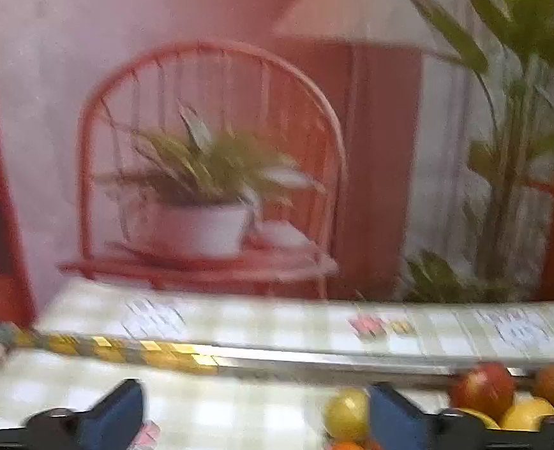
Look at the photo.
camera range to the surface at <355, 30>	62.1 cm
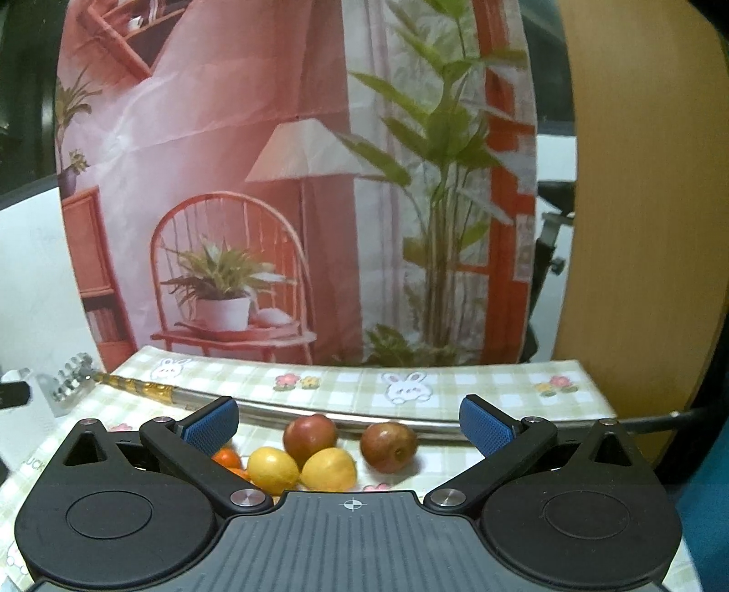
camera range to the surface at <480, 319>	75.4 cm
